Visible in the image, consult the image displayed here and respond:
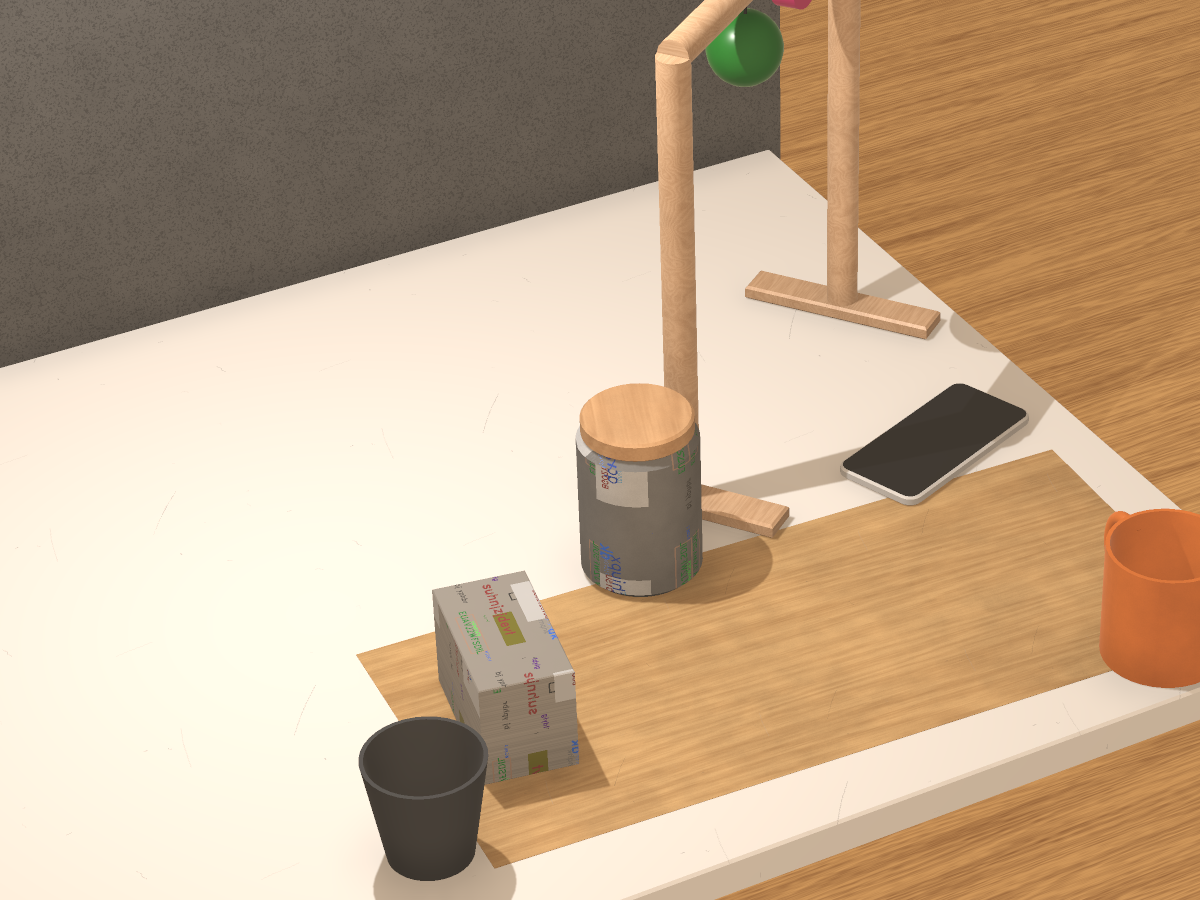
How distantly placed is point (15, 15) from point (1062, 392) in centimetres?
180.8

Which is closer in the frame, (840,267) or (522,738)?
(522,738)

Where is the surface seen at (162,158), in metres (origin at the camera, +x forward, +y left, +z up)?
(2.749, 0.349, 0.233)

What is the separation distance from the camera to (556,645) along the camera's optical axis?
91.23 inches

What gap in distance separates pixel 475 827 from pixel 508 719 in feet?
0.294

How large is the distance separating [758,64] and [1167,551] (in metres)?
0.453

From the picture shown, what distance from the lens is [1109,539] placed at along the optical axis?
2.379 m

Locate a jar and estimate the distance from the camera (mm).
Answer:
(639, 490), 2433 mm

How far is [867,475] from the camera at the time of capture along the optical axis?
2596 millimetres

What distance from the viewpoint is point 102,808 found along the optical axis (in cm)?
231.8

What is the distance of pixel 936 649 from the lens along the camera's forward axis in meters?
2.431

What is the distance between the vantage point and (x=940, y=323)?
2.785 metres

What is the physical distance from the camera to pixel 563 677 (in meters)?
2.293

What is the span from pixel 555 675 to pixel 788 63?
2.636 metres

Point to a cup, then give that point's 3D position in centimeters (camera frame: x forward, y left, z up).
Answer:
(426, 794), at (228.1, 11.5, -22.8)

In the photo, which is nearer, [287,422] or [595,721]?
[595,721]

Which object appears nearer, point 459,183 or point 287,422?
point 287,422

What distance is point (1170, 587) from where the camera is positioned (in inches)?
92.02

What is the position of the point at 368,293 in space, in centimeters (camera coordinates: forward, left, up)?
(285.3, 19.2, 13.0)
